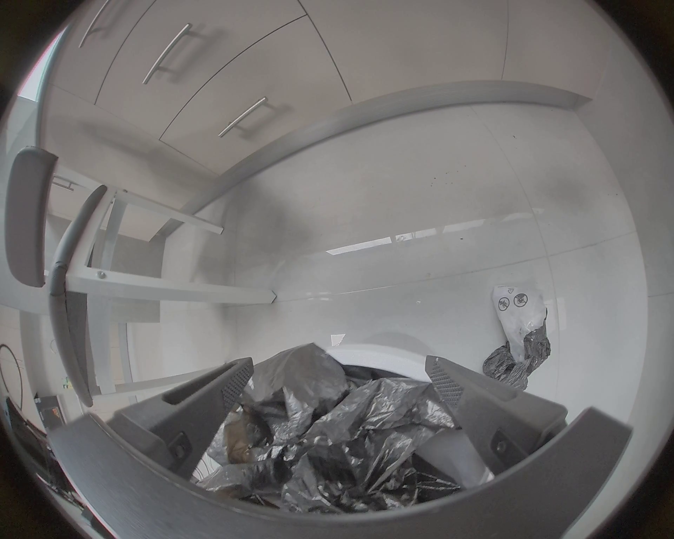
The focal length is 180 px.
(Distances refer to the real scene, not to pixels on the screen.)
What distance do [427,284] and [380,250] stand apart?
0.385 feet

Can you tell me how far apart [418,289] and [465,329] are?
0.389ft

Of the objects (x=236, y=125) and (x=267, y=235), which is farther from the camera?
(x=267, y=235)

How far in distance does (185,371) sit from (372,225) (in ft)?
3.238

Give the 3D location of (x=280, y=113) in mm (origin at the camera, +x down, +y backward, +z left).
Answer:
(-366, -333, 132)

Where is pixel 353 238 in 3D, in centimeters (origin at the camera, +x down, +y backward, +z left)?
(-7.1, -40.2, -3.7)

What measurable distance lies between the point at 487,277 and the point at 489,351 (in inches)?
5.51

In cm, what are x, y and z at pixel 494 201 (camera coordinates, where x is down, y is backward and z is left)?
(-14.2, -29.2, -32.8)

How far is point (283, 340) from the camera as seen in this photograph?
16.96 inches

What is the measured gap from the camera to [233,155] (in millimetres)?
427

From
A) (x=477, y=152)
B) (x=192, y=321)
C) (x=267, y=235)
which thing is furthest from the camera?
(x=192, y=321)

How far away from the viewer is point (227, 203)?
0.627 metres

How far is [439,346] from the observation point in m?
0.301

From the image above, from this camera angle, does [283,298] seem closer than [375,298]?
No

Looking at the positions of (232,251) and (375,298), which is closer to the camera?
(375,298)

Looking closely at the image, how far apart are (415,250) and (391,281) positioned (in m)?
0.079

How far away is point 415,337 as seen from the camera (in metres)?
0.321

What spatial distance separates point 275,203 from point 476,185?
0.528 meters

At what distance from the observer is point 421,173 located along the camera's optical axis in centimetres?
36.3

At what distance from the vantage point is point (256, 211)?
546 millimetres

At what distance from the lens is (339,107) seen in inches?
13.24

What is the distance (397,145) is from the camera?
1.295 feet

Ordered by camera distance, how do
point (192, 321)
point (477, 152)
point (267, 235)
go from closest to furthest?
point (477, 152) < point (267, 235) < point (192, 321)
